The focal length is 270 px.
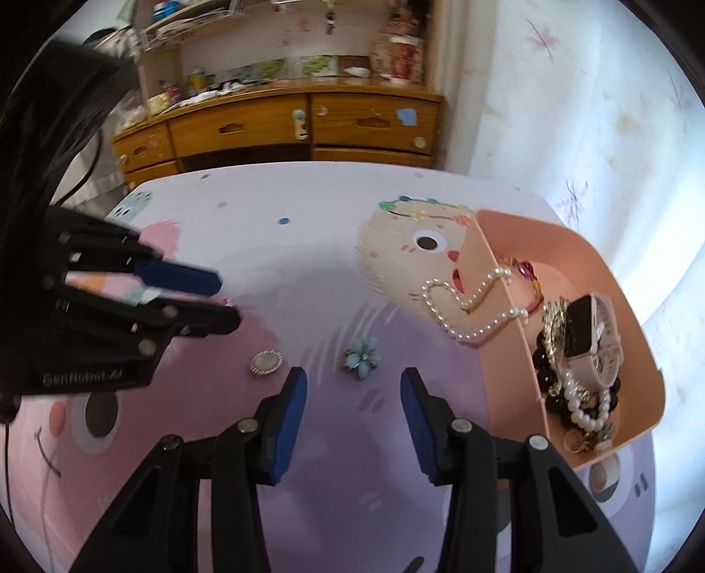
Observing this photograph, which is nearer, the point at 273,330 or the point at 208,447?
the point at 208,447

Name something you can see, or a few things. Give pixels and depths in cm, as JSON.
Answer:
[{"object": "pink tray", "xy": [569, 238], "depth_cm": 17.6}, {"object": "blue flower brooch", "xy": [362, 357], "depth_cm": 15.0}]

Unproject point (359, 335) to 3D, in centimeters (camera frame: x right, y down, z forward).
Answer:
(0.3, 1.9, 16.1)

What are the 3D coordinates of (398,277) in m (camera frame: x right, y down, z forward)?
(0.031, -0.019, 0.191)

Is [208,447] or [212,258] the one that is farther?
[212,258]

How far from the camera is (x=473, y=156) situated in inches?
14.25

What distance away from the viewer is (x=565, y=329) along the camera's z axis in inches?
5.14

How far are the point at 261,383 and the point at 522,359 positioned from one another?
0.13 metres

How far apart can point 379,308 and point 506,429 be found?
10.6cm

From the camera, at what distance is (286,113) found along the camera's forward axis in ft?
1.90

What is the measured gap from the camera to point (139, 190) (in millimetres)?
310

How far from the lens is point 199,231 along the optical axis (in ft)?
0.74

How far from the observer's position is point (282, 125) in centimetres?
60.5

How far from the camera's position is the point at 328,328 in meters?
0.16

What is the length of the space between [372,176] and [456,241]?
0.14m

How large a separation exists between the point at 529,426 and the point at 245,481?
0.353ft

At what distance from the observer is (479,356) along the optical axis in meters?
0.15
